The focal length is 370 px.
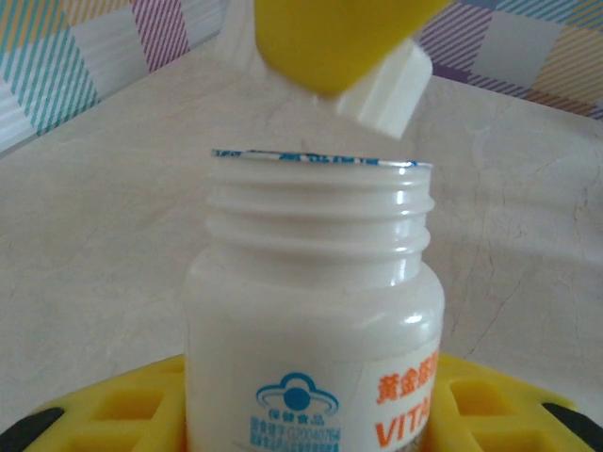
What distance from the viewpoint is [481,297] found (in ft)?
0.934

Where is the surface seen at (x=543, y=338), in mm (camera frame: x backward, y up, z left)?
(-264, -80, -178)

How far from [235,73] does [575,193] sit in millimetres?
427

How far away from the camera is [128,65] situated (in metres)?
0.475

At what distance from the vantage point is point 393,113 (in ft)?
0.219

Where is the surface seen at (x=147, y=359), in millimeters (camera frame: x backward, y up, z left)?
(-242, -87, 98)

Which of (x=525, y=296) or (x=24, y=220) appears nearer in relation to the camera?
(x=525, y=296)

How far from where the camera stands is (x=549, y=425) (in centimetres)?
5.6

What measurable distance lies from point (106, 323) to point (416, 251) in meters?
0.258

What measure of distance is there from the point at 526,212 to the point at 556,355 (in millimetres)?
145

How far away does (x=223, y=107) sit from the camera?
0.446 metres

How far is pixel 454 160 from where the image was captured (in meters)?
0.398

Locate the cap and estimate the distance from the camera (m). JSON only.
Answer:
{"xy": [386, 90], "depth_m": 0.063}

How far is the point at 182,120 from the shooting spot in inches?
16.75

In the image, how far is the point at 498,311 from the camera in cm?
27.7

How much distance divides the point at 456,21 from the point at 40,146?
56.3cm

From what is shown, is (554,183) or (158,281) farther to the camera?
(554,183)

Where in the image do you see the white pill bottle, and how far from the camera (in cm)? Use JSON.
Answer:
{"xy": [310, 312], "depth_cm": 5.1}

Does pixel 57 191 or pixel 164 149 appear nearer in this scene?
pixel 57 191
